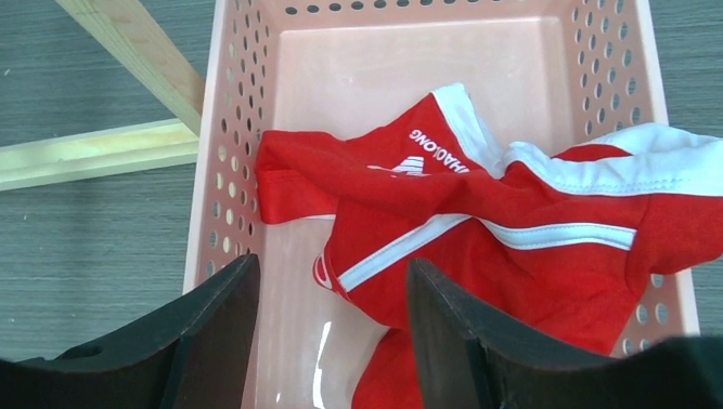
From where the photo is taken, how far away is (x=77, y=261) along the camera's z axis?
0.999ft

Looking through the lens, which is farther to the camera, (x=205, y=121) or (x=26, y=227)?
(x=26, y=227)

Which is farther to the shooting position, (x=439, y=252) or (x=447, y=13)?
(x=447, y=13)

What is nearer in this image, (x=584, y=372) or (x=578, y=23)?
(x=584, y=372)

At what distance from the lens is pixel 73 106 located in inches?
13.27

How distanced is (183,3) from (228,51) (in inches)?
5.64

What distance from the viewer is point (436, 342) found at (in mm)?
103

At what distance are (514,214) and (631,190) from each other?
0.044m

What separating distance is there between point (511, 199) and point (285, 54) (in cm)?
20.3

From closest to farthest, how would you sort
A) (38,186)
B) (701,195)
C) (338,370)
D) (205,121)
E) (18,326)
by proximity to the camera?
(701,195) < (205,121) < (338,370) < (18,326) < (38,186)

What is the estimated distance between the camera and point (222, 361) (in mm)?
101

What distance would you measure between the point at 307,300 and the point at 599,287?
6.19 inches

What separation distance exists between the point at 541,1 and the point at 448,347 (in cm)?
27.8

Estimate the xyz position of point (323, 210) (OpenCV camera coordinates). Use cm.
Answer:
(-2.4, 0.4, 28.7)

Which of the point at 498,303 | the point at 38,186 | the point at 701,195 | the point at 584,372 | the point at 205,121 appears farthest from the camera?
the point at 38,186

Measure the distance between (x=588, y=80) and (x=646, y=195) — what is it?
0.389ft

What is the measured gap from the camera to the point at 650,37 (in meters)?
0.216

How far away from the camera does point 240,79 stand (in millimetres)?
261

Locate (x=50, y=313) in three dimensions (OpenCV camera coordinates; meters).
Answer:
(-0.205, 0.072, 0.296)

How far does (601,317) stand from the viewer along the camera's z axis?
7.73 inches

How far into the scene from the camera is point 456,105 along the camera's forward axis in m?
0.270

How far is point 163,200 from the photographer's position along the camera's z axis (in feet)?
1.018

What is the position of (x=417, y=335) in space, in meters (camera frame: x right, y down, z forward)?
(0.015, 0.035, 0.125)
